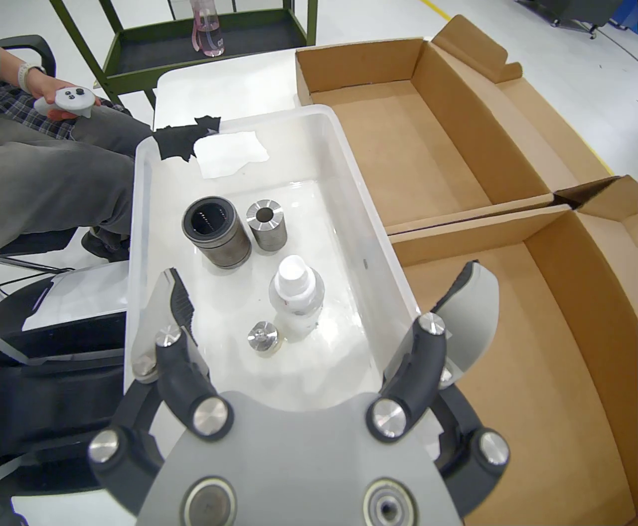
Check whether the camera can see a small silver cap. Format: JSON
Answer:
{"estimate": true}
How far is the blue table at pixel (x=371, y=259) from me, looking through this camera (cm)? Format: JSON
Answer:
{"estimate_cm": null}
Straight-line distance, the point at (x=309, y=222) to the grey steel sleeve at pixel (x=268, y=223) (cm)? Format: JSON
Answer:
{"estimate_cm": 7.2}
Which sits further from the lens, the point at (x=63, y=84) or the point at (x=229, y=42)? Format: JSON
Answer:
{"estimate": "point at (x=229, y=42)"}
